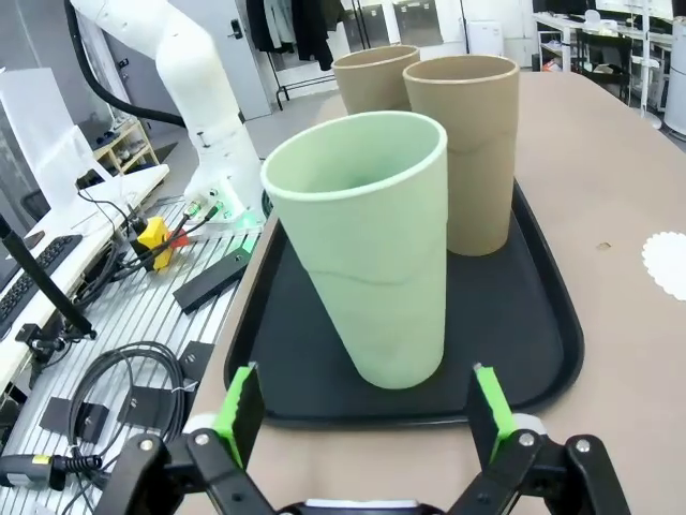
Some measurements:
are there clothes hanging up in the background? yes, on a rack
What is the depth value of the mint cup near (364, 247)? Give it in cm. 15.8
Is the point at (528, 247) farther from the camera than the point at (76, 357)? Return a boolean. False
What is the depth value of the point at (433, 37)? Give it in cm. 338.5
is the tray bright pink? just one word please no
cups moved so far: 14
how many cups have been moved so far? 14 cups
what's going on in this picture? a gripper faces a light green cup and two tan cups by a black tray on a tan table, with a white robot arm and cables off to the left.
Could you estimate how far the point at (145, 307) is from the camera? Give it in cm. 63.3
